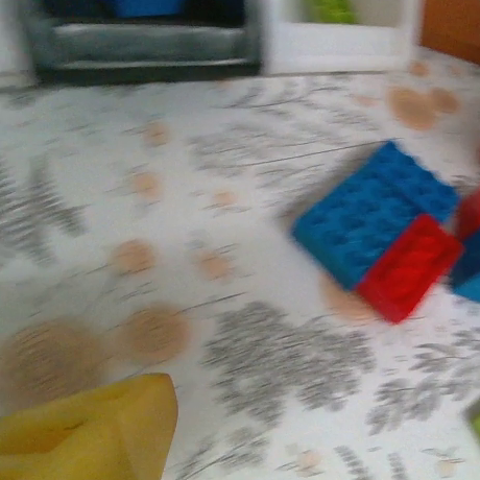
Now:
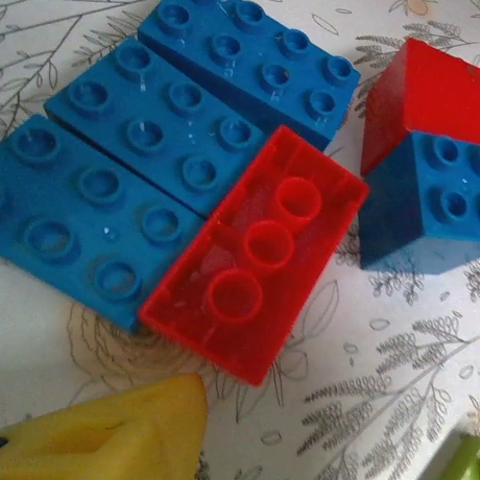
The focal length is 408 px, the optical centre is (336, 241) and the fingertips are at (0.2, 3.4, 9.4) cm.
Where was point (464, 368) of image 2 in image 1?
out of view
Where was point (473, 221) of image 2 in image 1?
out of view
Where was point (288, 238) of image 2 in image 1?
[425, 260]
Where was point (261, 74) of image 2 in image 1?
[414, 189]
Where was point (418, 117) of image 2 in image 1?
out of view
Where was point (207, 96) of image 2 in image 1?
[392, 194]
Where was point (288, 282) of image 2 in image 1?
[423, 280]
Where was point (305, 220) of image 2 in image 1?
[432, 255]
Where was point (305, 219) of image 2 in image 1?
[432, 255]
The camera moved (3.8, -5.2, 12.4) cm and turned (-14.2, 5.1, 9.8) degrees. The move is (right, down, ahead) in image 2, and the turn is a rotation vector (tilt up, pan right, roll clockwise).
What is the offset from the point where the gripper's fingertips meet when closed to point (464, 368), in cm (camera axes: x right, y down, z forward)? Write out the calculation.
In image 1: out of view, so can't triangulate
Depth ≈ 14.2 cm
Right of the camera = (x − centre x) × depth ÷ focal length = (464 − 336) × 14.2 ÷ 408 = 4.5 cm
Down from the camera = (y − centre y) × depth ÷ focal length = (368 − 241) × 14.2 ÷ 408 = 4.4 cm
Offset = (right, down, depth) − fingertips = (4.5, 4.4, 14.2) − (0.2, 3.4, 9.4) = (4.3, 1.0, 4.8) cm
Is that point where the fingertips would close? no
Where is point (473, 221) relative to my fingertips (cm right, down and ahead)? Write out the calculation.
In image 1: out of view, so can't triangulate
Depth ≈ 11.2 cm
Right of the camera = (x − centre x) × depth ÷ focal length = (473 − 336) × 11.2 ÷ 408 = 3.8 cm
Down from the camera = (y − centre y) × depth ÷ focal length = (221 − 241) × 11.2 ÷ 408 = -0.5 cm
Offset = (right, down, depth) − fingertips = (3.8, -0.5, 11.2) − (0.2, 3.4, 9.4) = (3.6, -3.9, 1.8) cm
Is that point where the fingertips would close? no
